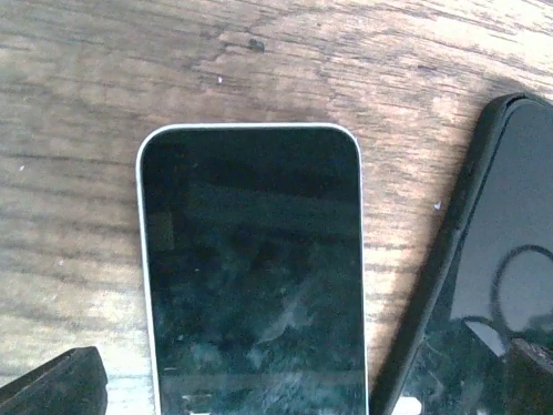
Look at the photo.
Question: How distant is the phone at (251, 206) from the gripper fingertips, in m? Roughly is fine.
Answer: about 0.06 m

